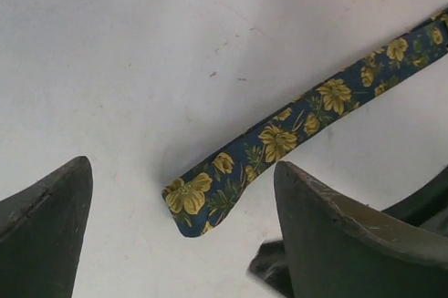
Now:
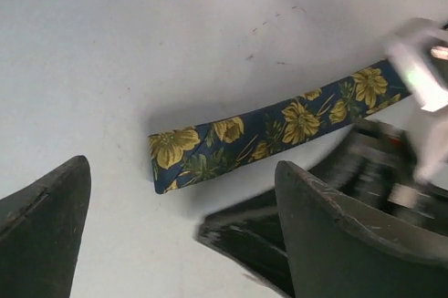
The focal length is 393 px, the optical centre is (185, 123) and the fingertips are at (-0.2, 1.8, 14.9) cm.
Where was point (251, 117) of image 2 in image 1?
[233, 148]
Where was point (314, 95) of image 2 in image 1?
[285, 115]
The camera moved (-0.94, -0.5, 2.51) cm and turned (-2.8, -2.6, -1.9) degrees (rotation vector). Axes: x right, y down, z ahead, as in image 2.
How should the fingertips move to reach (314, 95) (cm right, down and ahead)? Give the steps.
Match in image 1: (285, 115)
Lens distortion: small
With the camera's turn undone = (285, 115) rotated by (2.8, 2.6, 1.9) degrees = (305, 99)
Parallax in x = 305 - 314 = -9 px, too small to triangulate
Depth ~ 30.6 cm
Right of the camera = (x - centre x) * depth / focal length = (314 - 185) * 30.6 / 393 = 10.0 cm
Down from the camera = (y - centre y) * depth / focal length = (95 - 123) * 30.6 / 393 = -2.2 cm
From the fingertips = (right, down, depth) - fingertips = (10.0, -2.2, 30.6) - (-0.2, 1.8, 14.9) = (10.2, -4.0, 15.7) cm
Between the fingers? no
